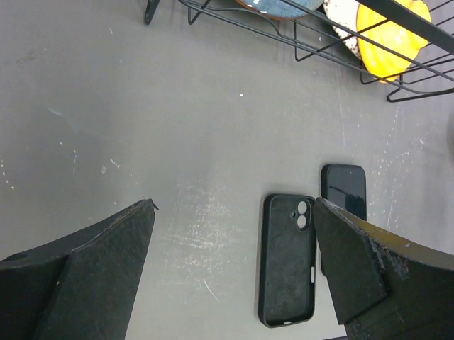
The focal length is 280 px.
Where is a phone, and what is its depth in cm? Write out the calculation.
Position in the image: (289, 244)
Endpoints: (285, 325), (290, 195)
Size in the image = √((290 − 285)² + (325 − 195)²) = 130 px
Physical size ≈ 15.5 cm
Depth = focal length × physical size / size in the image = 280 × 15.5 / 130 = 33.4 cm
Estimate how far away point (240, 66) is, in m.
0.317
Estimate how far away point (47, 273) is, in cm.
6.6
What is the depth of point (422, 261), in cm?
6.7
